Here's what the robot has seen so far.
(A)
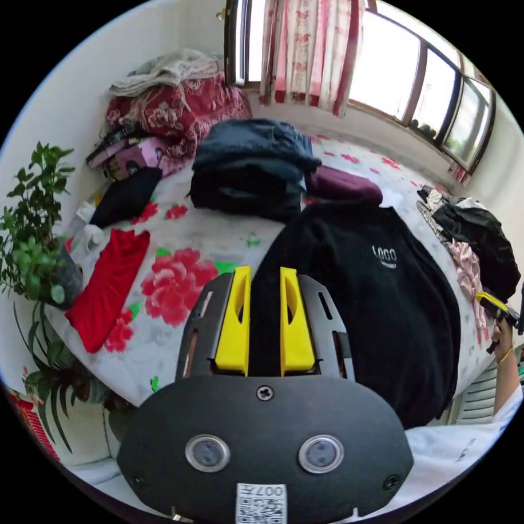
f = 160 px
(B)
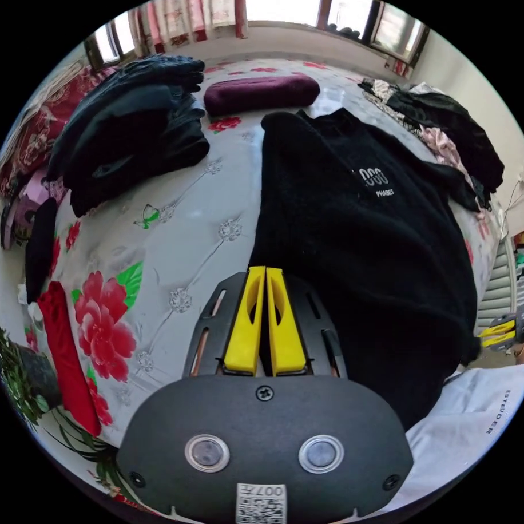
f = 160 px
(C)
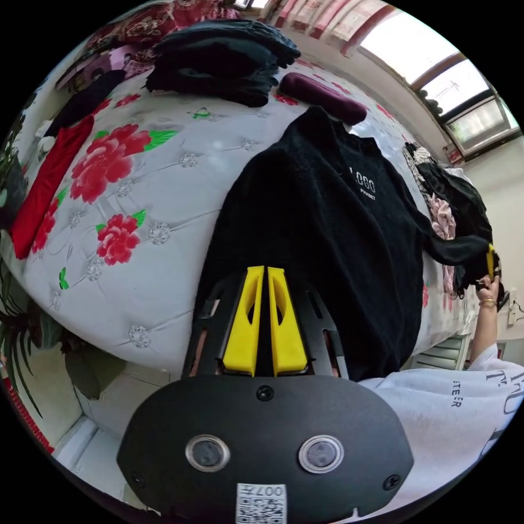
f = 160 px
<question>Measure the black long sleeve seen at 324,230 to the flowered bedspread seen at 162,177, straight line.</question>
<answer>About 29.5 centimeters.</answer>
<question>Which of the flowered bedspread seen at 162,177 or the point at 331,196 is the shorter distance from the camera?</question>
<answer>The flowered bedspread seen at 162,177.</answer>
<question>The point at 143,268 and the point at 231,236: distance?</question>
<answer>About 14.1 centimeters.</answer>
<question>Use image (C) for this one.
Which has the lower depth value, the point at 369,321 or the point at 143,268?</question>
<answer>The point at 143,268.</answer>
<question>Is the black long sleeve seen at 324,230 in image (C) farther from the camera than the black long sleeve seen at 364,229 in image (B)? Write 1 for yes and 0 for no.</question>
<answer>1</answer>
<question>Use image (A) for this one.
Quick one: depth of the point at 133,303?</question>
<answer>About 35.3 centimeters.</answer>
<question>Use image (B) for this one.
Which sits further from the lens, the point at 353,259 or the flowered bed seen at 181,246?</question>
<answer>The flowered bed seen at 181,246.</answer>
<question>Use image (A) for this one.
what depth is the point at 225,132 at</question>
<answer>About 45.0 centimeters.</answer>
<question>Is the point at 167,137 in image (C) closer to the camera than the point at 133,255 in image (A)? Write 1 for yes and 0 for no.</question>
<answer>1</answer>
